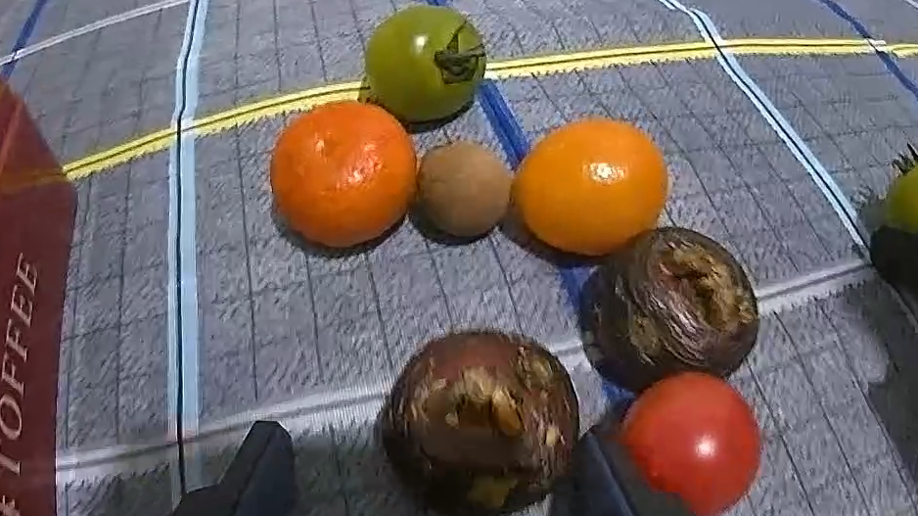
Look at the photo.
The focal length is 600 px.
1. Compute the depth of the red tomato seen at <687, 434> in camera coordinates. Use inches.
That's 4.0 in.
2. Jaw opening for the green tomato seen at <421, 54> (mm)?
35 mm wide.
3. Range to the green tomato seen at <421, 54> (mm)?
Close to 164 mm.
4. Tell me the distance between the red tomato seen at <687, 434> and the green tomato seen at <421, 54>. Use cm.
They're about 12.3 cm apart.
